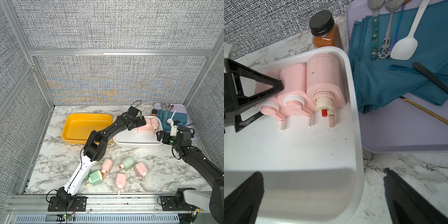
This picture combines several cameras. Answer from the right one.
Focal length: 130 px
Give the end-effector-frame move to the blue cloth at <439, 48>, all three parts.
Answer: Right: 203 mm, up: 78 mm, forward: 180 mm.
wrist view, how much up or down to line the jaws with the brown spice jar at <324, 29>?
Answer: Up: 105 mm.
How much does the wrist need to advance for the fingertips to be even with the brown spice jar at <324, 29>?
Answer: Roughly 182 mm.
